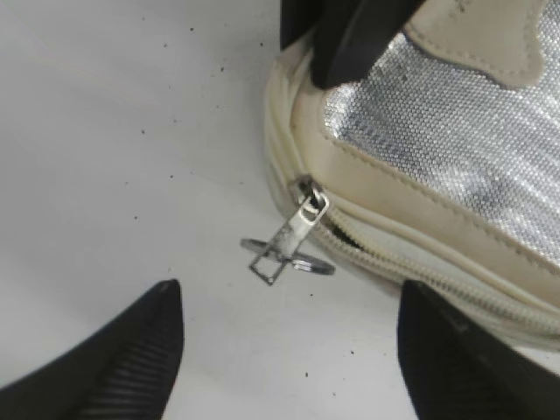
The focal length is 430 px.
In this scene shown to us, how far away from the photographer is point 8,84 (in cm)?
24.2

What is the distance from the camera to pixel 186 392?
23.1 centimetres

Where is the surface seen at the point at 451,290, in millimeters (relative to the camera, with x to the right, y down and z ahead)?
(47, 26, 120)

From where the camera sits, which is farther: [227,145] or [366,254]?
[227,145]

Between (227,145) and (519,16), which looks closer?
(519,16)

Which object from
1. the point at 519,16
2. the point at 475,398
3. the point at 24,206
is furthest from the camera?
the point at 24,206

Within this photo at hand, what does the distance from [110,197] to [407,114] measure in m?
0.178

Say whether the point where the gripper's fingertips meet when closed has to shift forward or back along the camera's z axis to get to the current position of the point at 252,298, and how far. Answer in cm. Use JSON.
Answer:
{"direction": "forward", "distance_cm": 11.9}

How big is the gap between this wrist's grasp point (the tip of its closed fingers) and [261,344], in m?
0.126

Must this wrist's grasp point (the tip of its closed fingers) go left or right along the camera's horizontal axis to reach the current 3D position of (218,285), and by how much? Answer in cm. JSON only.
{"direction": "left", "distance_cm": 3.7}

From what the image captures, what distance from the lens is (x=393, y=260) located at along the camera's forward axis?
12.4 cm

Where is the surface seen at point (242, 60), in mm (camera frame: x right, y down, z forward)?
(-22, -79, 252)

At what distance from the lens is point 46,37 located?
0.246 metres

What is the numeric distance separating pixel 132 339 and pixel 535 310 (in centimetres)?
9.9

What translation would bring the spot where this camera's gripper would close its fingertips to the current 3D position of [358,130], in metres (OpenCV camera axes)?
(0.019, -0.054, 0.000)

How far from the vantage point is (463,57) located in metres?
0.119

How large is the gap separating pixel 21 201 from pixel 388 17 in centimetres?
21.7

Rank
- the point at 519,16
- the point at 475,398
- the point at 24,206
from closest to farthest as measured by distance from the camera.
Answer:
the point at 475,398 → the point at 519,16 → the point at 24,206

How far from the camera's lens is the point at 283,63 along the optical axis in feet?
0.387

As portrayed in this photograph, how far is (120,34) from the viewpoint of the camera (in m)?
0.249

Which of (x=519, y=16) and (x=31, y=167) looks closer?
(x=519, y=16)

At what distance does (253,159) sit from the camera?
24.7cm

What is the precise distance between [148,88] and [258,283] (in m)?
0.127

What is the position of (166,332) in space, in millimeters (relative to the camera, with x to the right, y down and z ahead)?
(-27, 33, 105)

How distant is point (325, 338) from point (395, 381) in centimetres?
4.5

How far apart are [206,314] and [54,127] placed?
134mm

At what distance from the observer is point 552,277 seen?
109mm
